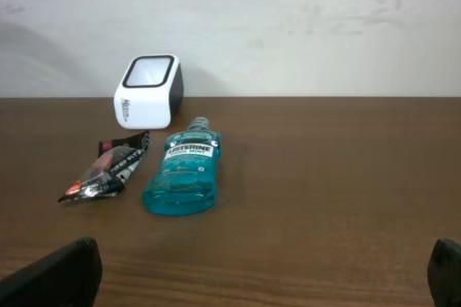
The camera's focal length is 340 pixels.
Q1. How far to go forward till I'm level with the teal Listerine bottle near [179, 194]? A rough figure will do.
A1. 0.22 metres

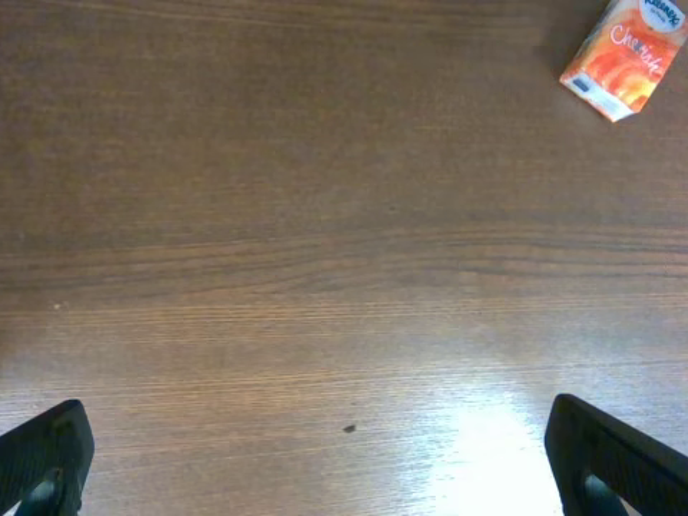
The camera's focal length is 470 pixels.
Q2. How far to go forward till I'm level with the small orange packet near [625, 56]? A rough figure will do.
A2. 0.26 metres

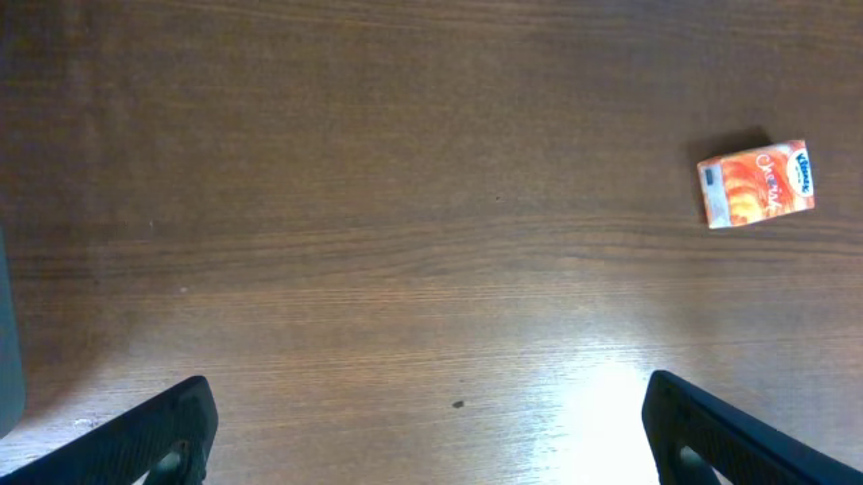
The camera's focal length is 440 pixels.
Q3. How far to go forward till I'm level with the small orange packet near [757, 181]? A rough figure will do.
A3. 0.24 metres

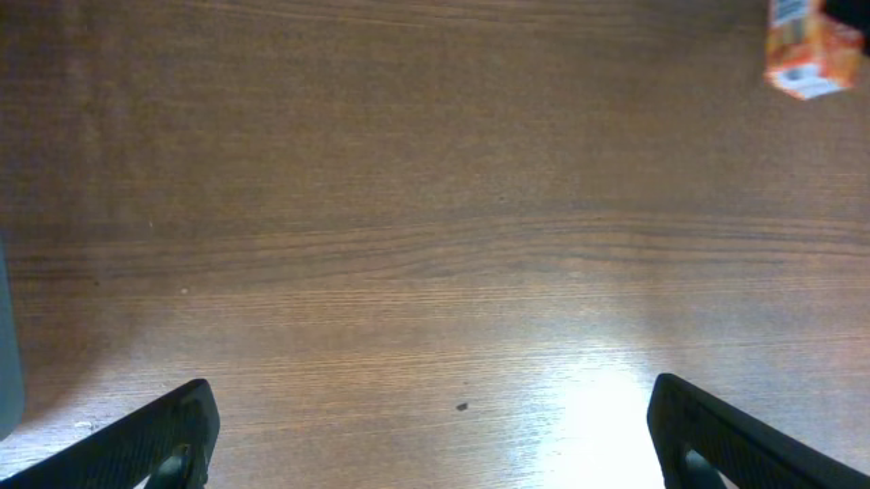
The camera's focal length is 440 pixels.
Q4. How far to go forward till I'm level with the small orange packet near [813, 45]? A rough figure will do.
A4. 0.21 metres

